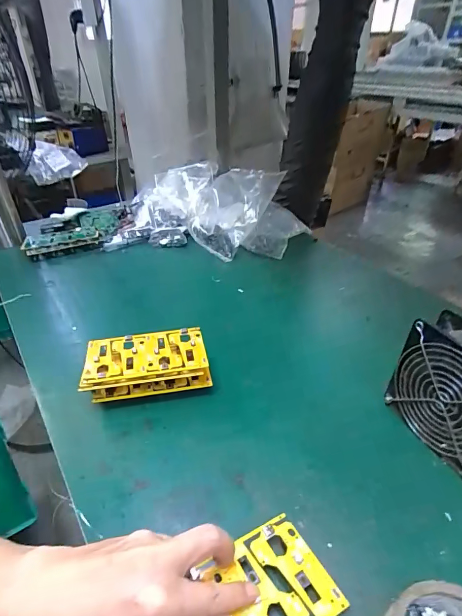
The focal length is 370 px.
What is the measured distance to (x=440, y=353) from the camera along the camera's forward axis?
347 millimetres

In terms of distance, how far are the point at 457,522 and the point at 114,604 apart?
0.293 m

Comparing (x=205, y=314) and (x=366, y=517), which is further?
(x=205, y=314)

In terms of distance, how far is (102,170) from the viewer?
1.445 m

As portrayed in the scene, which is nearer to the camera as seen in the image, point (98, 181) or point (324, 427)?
point (324, 427)

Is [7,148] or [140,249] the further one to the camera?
[7,148]

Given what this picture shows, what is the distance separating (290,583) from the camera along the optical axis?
0.823 feet

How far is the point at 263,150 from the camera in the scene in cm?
108.7

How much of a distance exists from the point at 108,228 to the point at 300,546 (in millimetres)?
715

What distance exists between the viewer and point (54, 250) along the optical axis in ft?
2.452

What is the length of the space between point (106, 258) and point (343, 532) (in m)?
0.638

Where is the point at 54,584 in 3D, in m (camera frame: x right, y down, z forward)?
(-0.107, 0.168, 0.194)

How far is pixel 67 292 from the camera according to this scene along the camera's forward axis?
647mm

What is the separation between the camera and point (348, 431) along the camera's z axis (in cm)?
39.1

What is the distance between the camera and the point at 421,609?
0.245 meters

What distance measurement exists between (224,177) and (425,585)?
75.6cm

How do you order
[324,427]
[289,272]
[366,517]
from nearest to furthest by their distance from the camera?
[366,517] → [324,427] → [289,272]

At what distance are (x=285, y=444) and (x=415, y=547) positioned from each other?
0.141 meters

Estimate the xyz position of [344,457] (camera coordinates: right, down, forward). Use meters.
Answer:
(0.116, 0.157, 0.365)

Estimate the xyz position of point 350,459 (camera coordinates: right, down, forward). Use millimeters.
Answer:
(122, 159, 363)

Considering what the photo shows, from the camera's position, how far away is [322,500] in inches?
12.80

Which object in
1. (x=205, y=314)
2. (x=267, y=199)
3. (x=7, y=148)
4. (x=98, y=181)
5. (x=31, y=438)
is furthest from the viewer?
(x=98, y=181)

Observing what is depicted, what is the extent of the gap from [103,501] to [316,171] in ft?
2.491
